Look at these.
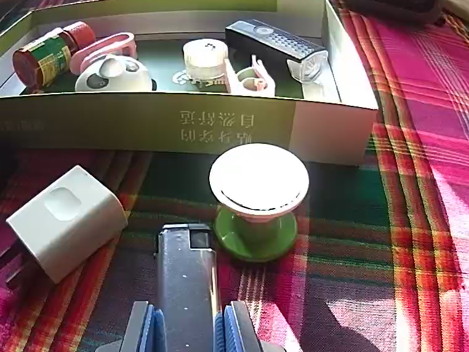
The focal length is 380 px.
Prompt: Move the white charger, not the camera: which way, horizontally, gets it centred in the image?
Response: right

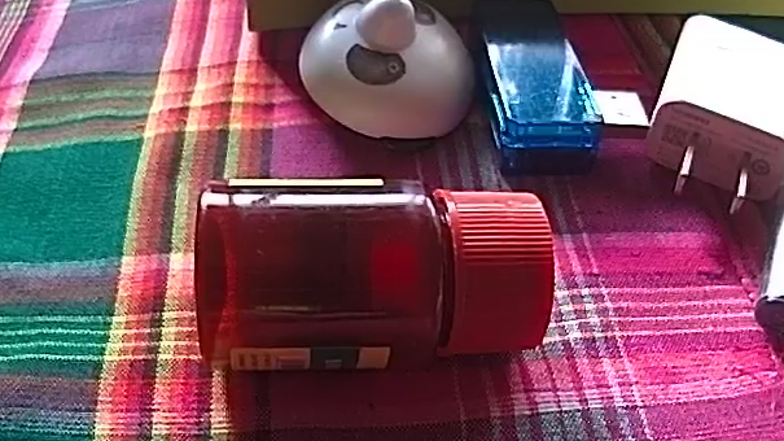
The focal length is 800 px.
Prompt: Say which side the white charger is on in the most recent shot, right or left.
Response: right

